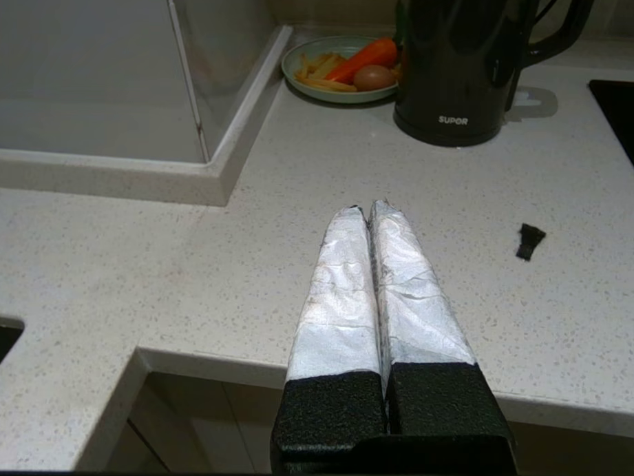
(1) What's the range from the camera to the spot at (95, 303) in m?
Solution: 0.398 m
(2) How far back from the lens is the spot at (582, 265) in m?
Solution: 0.420 m
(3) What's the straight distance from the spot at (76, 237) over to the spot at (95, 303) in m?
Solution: 0.096 m
